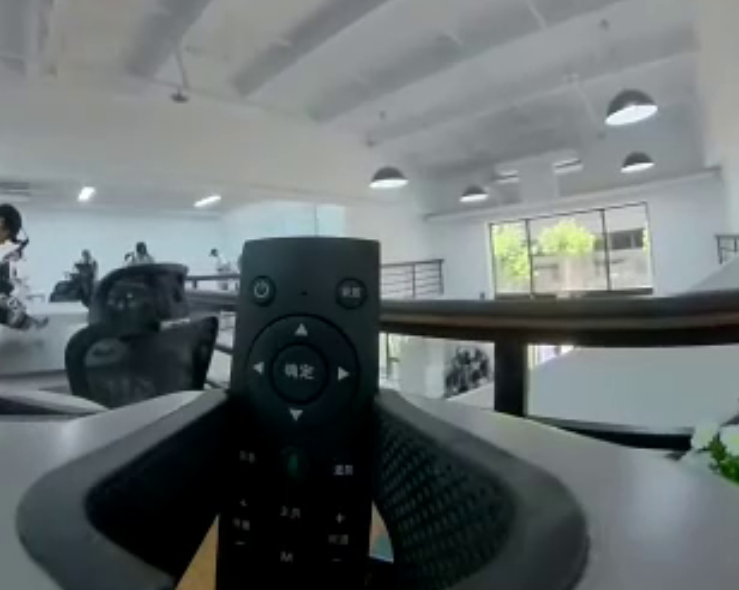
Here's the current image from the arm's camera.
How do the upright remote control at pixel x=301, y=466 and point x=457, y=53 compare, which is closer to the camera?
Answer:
the upright remote control at pixel x=301, y=466
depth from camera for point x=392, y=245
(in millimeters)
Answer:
Point x=392, y=245 sits about 5781mm away.
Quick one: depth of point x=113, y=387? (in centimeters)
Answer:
Maybe 75.3cm.
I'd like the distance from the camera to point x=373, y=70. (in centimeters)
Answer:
Maybe 404.0cm.
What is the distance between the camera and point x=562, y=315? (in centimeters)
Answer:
61.0cm.
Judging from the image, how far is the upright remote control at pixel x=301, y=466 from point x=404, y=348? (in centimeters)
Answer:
Best guess: 620.1cm.
